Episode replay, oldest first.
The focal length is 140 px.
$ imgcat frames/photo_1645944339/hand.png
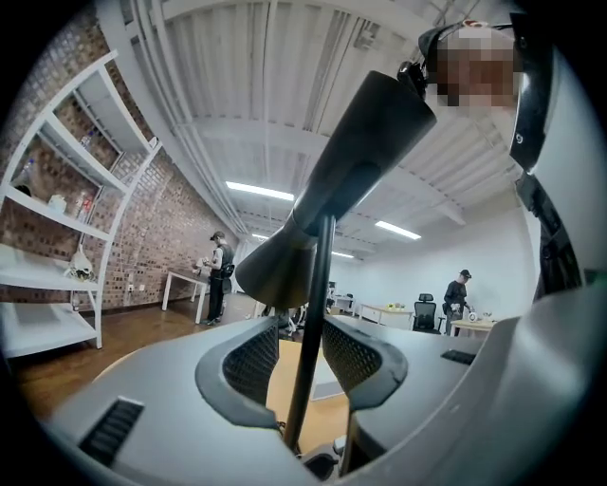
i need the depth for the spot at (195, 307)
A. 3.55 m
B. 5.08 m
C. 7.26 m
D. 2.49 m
D. 2.49 m
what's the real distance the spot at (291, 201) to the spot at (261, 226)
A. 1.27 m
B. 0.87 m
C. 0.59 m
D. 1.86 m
D. 1.86 m
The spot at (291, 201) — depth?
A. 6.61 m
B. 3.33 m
B. 3.33 m
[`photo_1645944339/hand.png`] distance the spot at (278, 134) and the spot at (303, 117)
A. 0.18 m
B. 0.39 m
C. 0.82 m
B. 0.39 m
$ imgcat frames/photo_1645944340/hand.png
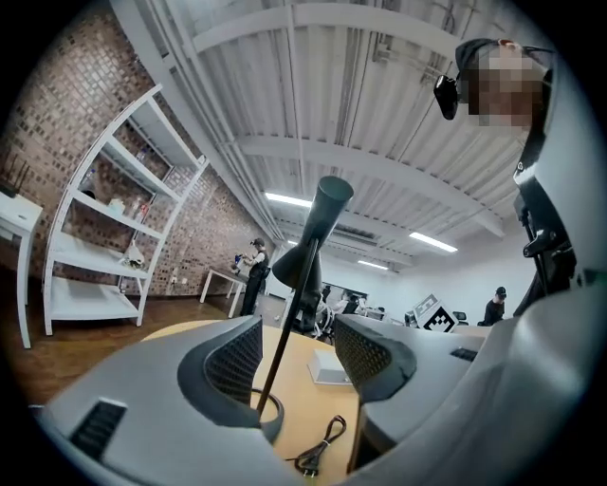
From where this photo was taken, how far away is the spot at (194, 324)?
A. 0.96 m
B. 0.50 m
B. 0.50 m
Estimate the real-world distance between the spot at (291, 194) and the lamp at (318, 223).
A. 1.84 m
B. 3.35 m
B. 3.35 m
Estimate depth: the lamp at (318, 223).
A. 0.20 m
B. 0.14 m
A. 0.20 m
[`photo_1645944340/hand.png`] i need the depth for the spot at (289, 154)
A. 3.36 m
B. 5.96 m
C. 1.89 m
C. 1.89 m
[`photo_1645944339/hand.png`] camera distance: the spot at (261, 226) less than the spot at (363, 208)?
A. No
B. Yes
A. No
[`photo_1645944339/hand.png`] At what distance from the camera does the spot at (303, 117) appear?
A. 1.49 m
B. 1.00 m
A. 1.49 m
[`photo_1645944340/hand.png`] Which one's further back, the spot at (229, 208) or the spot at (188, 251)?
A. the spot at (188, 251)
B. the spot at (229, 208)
B. the spot at (229, 208)
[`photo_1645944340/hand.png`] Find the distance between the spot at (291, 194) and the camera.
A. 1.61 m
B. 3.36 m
B. 3.36 m
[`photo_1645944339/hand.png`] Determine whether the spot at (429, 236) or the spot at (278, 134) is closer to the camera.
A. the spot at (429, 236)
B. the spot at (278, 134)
B. the spot at (278, 134)
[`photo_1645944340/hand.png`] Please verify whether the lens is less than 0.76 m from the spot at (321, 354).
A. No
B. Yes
B. Yes
